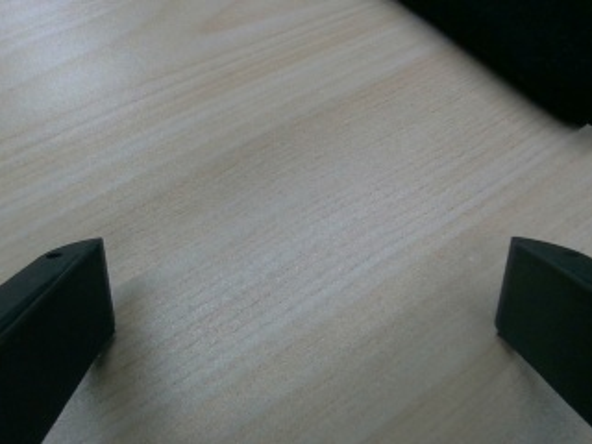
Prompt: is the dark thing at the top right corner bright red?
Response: No, the thing in the top right corner is black.

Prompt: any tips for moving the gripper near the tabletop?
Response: Come down slowly and stop before the fingertips press into or scrape the surface.

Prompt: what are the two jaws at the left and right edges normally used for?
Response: They're gripper fingers, used to close on objects and hold them.

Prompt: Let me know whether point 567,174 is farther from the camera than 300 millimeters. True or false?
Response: False.

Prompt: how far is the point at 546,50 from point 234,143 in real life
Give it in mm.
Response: 118

